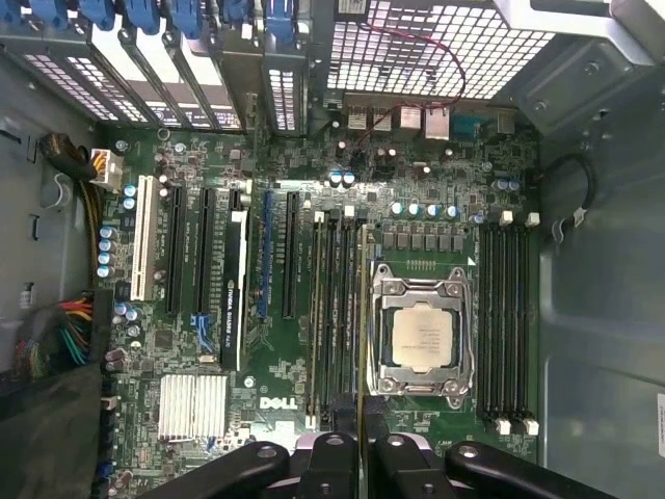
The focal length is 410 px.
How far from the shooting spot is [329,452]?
108mm

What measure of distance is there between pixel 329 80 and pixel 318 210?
89mm

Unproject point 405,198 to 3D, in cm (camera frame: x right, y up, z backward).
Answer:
(5.6, 4.3, -30.7)

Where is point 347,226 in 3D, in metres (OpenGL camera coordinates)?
(0.012, 0.021, -0.297)

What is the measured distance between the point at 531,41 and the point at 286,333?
0.752ft

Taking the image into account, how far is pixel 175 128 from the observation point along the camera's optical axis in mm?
297

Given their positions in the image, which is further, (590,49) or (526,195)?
(526,195)

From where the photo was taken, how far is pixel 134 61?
0.21m

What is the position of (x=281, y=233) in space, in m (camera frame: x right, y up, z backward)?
(-0.036, 0.016, -0.299)

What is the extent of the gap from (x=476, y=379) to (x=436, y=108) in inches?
7.70

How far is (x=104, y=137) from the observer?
29.2 centimetres

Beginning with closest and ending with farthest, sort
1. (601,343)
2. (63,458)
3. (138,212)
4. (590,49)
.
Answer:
(590,49) < (63,458) < (601,343) < (138,212)

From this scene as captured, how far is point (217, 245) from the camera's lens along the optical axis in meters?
0.29

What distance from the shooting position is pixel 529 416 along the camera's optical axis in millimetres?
289

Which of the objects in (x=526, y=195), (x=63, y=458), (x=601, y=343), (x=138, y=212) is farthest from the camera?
(x=526, y=195)

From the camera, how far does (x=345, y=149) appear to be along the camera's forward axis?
12.01 inches

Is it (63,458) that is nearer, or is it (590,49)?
(590,49)

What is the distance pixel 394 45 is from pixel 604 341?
0.21 meters

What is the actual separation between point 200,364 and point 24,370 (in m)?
0.10

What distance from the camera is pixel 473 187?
1.020ft

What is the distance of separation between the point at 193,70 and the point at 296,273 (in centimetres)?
14.4

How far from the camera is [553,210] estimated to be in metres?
0.30

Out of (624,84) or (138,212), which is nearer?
(624,84)
